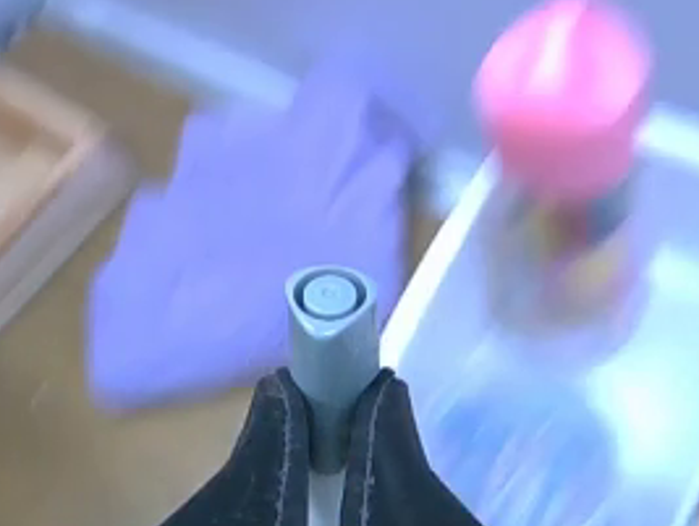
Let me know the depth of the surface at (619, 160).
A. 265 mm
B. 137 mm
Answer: A. 265 mm
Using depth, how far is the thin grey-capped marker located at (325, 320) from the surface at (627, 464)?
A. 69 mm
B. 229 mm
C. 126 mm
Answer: B. 229 mm
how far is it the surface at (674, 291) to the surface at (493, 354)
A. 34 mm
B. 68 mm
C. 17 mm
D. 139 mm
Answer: B. 68 mm
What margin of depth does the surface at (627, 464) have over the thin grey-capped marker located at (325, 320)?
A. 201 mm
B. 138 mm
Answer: A. 201 mm
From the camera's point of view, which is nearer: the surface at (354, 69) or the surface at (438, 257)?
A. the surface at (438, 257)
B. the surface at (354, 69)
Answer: A. the surface at (438, 257)
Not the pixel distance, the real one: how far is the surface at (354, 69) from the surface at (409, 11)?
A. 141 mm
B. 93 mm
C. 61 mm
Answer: B. 93 mm
